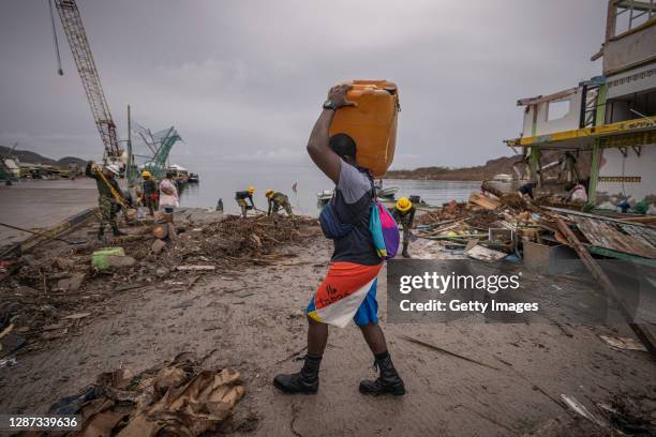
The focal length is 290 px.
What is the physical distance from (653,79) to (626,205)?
163 inches

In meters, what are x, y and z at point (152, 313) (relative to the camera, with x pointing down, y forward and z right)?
(1.23, 3.77, -2.27)

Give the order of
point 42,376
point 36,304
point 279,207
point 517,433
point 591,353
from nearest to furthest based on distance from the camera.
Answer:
point 517,433
point 42,376
point 591,353
point 36,304
point 279,207

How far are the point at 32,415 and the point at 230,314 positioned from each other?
192cm

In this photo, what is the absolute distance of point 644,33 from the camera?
9.84 metres

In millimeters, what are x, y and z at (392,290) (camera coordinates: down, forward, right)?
(1258, 5043, 1127)

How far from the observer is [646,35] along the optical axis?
9.77m

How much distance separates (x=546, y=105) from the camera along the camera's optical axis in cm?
1354

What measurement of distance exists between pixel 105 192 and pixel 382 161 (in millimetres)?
8845

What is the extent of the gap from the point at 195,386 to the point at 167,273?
358 centimetres

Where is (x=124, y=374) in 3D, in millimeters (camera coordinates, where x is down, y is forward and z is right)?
(1298, 2414, -1690)

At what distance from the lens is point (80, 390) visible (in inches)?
91.2

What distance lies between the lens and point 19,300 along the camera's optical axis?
148 inches

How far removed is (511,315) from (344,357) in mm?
2639

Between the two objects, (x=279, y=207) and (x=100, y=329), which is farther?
(x=279, y=207)

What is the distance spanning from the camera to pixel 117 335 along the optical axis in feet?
10.5

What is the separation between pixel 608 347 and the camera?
10.5 ft

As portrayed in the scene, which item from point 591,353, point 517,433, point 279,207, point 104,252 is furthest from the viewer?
point 279,207

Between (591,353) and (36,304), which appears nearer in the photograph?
(591,353)

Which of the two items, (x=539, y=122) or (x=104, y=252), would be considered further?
(x=539, y=122)

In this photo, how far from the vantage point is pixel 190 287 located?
15.3 ft

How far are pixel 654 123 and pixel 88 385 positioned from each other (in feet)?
47.1

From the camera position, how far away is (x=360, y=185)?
5.87 ft
